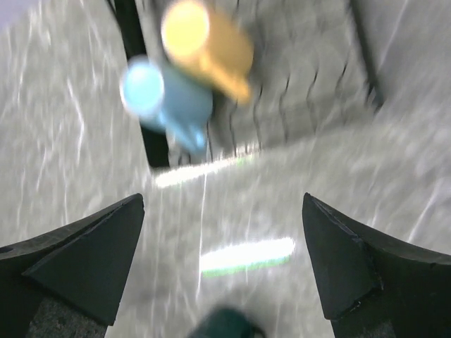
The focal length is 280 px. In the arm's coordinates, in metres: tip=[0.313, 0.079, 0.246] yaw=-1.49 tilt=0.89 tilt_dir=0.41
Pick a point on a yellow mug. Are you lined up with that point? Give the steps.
Yellow mug: pixel (202, 41)
Going straight down, the gripper lands at: (295, 173)
Gap right in the image ≈ -0.069 m
Gap up in the image ≈ 0.137 m
Image right, in the arm's axes = (cos(yaw), sin(yaw)) = (cos(-1.49), sin(-1.49)) = (0.081, -0.997)
Image up, in the arm's axes = (-sin(yaw), cos(yaw)) = (0.997, 0.081)
Move = gap right × image right + gap up × image up = -0.069 × (0.081, -0.997) + 0.137 × (0.997, 0.081) = (0.131, 0.080) m
New position = tip + move = (0.313, 0.079) + (0.131, 0.080) = (0.444, 0.159) m
Distance to move = √(0.131² + 0.080²) = 0.153 m
Lined up (within 0.02 m)? 0.153 ≥ 0.02, so no
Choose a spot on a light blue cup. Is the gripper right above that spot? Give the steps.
Light blue cup: pixel (168, 101)
Going straight down, the gripper lands at: (295, 173)
Gap right in the image ≈ -0.117 m
Gap up in the image ≈ 0.083 m
Image right, in the arm's axes = (cos(yaw), sin(yaw)) = (cos(-1.49), sin(-1.49)) = (0.081, -0.997)
Image up, in the arm's axes = (-sin(yaw), cos(yaw)) = (0.997, 0.081)
Move = gap right × image right + gap up × image up = -0.117 × (0.081, -0.997) + 0.083 × (0.997, 0.081) = (0.073, 0.123) m
New position = tip + move = (0.313, 0.079) + (0.073, 0.123) = (0.386, 0.202) m
Distance to move = √(0.073² + 0.123²) = 0.143 m
Lined up (within 0.02 m)? 0.143 ≥ 0.02, so no
